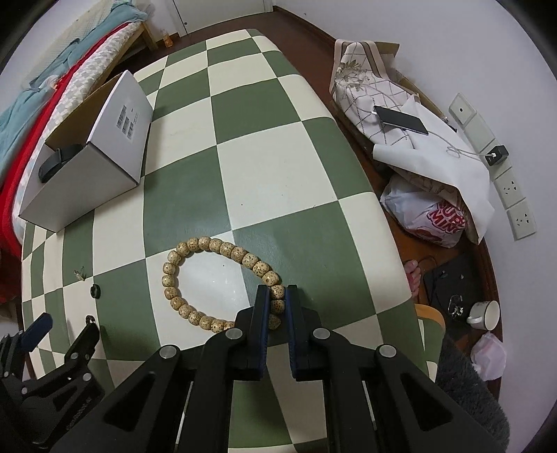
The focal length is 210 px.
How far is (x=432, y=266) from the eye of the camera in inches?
19.90

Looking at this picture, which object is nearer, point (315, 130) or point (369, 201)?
point (369, 201)

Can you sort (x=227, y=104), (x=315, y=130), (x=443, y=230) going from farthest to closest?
(x=443, y=230) > (x=227, y=104) > (x=315, y=130)

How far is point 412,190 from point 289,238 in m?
0.49

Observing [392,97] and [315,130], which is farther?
[392,97]

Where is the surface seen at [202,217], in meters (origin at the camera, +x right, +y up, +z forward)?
(-0.054, 0.014, 0.147)

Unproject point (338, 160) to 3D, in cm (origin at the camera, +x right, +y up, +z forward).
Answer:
(4.6, 5.7, 14.9)

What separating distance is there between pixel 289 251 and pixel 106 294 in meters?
0.16

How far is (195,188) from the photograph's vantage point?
6.09 inches

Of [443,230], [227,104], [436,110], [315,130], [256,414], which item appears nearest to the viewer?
[256,414]

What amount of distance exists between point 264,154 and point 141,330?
16.6 centimetres

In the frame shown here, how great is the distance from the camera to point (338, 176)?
146 mm

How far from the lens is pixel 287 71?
0.617ft

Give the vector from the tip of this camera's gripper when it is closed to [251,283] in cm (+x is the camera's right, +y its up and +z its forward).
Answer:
(-1.7, 0.8, 0.2)

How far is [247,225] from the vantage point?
0.14 metres

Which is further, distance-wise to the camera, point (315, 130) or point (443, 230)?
point (443, 230)

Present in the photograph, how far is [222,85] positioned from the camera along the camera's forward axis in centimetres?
19.1

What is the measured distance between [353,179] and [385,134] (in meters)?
0.43

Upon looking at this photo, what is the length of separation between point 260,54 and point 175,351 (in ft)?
1.04

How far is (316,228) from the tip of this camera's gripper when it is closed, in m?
0.05

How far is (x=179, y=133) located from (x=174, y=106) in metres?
0.06

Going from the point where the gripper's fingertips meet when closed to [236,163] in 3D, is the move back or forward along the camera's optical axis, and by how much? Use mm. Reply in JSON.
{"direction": "forward", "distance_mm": 28}

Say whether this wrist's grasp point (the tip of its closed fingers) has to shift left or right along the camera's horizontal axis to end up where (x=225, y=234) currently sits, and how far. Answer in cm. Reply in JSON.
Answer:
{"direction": "left", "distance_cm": 3.6}

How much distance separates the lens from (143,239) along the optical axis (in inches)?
5.85

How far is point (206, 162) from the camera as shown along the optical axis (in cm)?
16.0

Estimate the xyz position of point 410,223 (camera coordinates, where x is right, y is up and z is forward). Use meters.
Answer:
(0.347, 0.034, 0.483)

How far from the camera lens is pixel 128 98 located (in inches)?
5.43
